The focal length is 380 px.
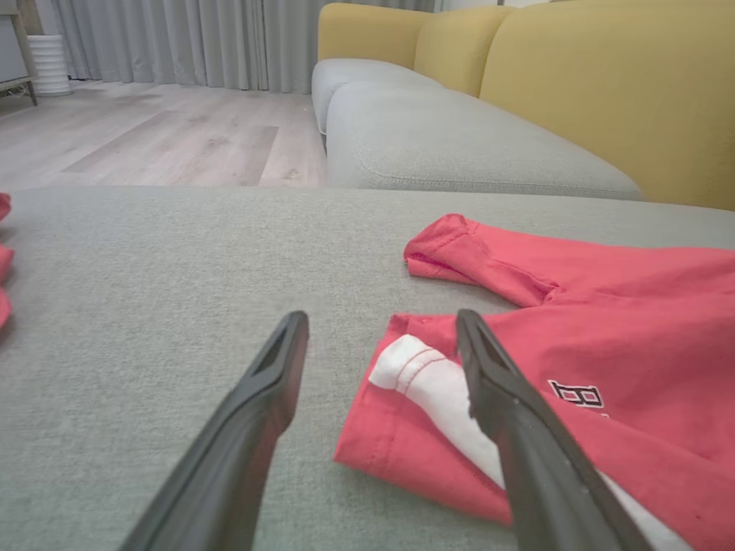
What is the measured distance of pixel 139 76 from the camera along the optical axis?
316.9 cm

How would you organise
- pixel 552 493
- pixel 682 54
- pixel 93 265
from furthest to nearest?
pixel 682 54 > pixel 93 265 > pixel 552 493

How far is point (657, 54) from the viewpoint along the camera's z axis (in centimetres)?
71.6

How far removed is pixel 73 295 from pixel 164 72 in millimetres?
3719

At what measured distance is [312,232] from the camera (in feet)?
0.987

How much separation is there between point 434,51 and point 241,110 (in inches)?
51.09

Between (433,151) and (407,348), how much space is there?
55.8cm

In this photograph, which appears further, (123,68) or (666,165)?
(123,68)

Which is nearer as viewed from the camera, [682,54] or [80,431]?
[80,431]

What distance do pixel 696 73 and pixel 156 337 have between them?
35.87 inches

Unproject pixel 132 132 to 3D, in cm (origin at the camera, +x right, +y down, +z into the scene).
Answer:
(-116.8, -71.4, 190.4)

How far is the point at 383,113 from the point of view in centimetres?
86.8

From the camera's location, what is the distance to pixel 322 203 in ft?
1.189

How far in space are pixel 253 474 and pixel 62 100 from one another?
10.653 feet

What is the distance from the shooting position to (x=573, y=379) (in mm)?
174

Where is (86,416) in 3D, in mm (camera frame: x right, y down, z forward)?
(-119, 60, 157)

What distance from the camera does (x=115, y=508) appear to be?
130mm

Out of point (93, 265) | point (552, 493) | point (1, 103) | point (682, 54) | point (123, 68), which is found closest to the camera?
point (552, 493)

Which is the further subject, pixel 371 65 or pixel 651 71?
pixel 371 65

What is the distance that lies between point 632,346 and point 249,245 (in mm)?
244

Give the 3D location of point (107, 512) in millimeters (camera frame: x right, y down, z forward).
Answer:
(-93, 84, 129)

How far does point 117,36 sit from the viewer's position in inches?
118.23

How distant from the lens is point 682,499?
0.126 m
